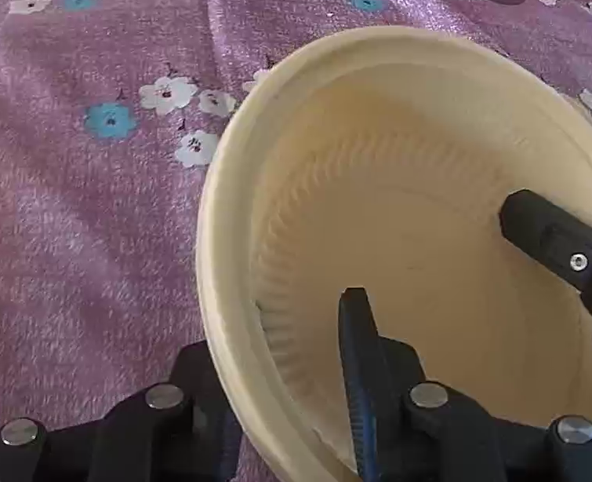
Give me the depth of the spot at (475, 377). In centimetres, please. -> 14.3 centimeters
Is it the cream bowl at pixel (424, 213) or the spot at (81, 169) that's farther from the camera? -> the spot at (81, 169)
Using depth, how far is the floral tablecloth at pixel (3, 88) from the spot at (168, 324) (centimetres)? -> 14.7 centimeters
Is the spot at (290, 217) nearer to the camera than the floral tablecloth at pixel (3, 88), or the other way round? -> the spot at (290, 217)
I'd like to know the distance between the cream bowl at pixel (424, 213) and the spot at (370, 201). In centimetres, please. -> 2.0 centimeters
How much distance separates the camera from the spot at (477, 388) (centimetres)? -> 14.2 centimeters
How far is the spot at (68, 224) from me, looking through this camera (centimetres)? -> 17.3 centimeters
